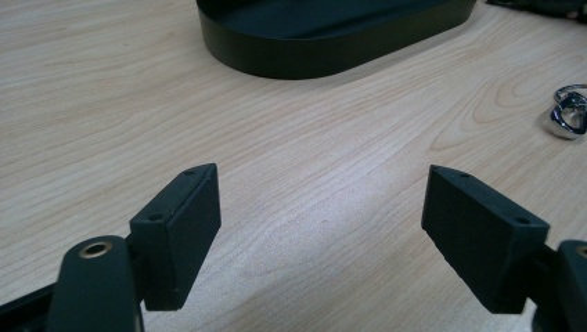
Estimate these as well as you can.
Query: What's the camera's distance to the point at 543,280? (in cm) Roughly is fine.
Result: 6 cm.
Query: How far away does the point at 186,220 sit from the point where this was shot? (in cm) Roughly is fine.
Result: 7 cm.
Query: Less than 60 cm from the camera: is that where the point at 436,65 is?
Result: Yes.
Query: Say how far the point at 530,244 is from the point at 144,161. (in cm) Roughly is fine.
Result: 17 cm.
